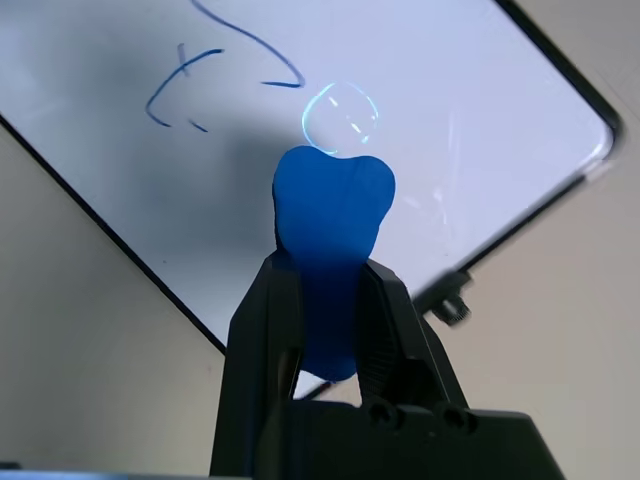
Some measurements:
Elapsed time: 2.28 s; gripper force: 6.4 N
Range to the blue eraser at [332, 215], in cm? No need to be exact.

roughly 12 cm

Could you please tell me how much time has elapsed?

2.28 s

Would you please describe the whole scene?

A black gripper reaches in from the bottom of the view, in front of a white board with a dark frame that sits at an angle. There are a few curved pen strokes on the board, along with some glare and a soft shadow. A plain, pale surface is visible around the board.

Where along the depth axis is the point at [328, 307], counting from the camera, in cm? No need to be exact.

roughly 12 cm

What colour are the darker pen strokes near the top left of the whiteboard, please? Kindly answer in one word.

Blue

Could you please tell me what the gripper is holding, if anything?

The gripper is holding a blue object with a rounded, two-lobed end.

